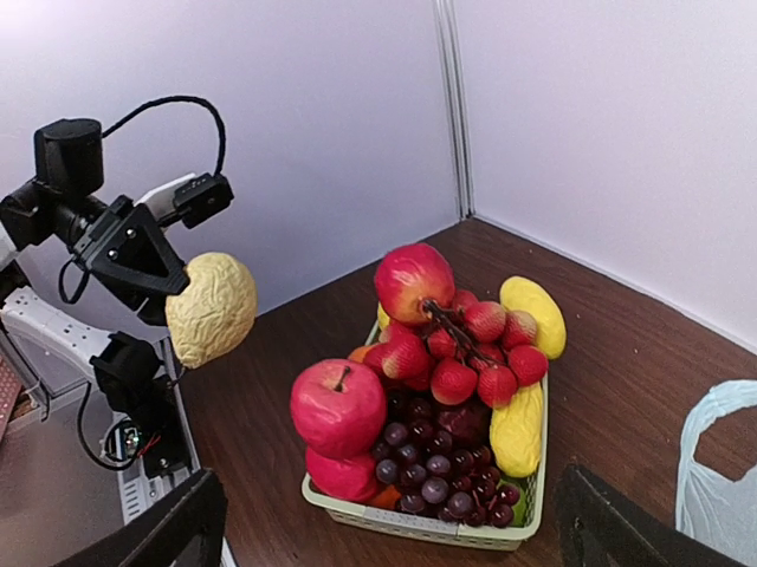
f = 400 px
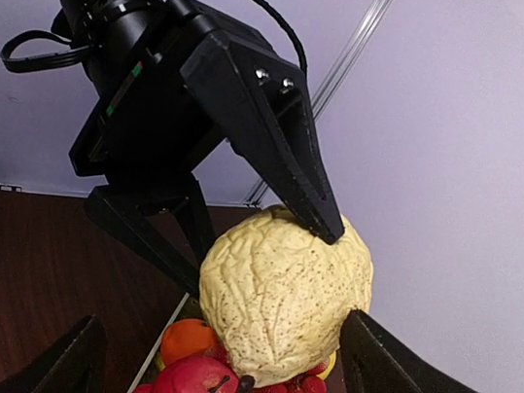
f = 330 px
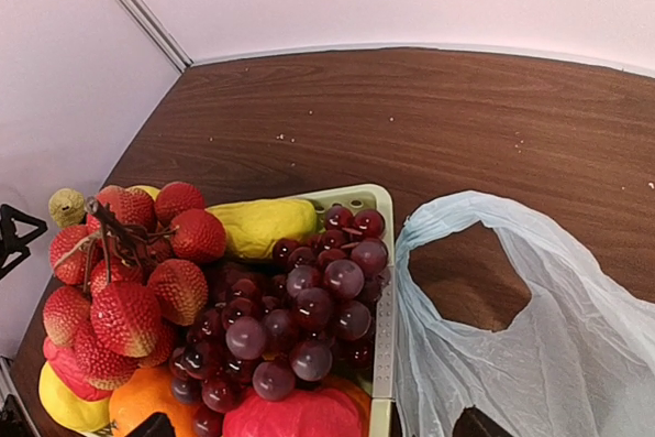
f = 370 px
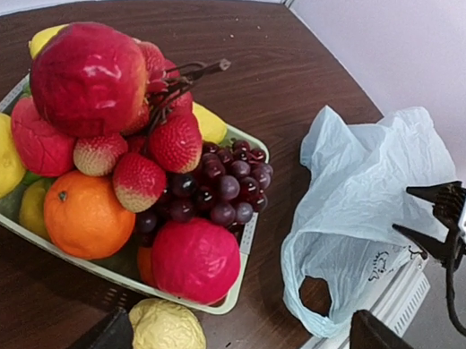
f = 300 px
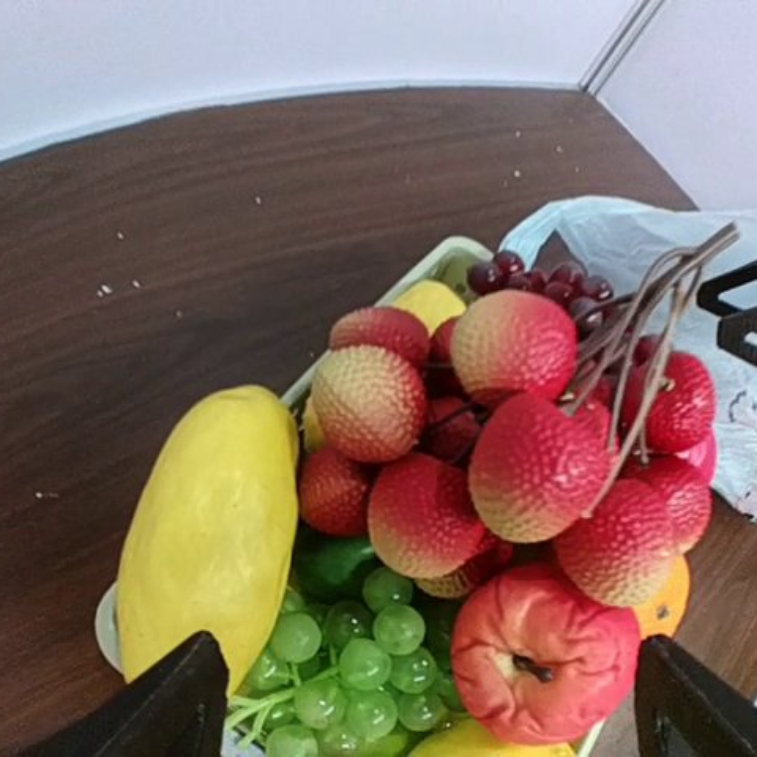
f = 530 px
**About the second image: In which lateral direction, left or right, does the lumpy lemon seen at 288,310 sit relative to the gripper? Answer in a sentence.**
To grasp the lumpy lemon seen at 288,310, the jaws have to slide right.

